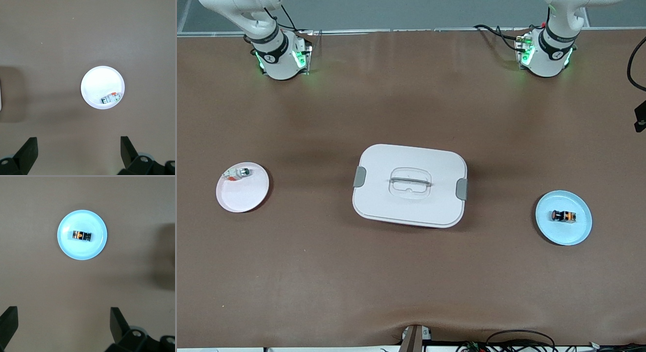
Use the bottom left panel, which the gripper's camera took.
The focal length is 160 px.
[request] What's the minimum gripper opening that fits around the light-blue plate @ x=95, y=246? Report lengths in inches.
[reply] 7.3 in
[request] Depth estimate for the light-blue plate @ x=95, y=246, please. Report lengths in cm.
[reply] 59.8 cm
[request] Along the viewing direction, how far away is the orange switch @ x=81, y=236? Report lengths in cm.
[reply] 57.2 cm
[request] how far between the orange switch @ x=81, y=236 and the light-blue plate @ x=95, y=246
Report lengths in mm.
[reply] 71 mm
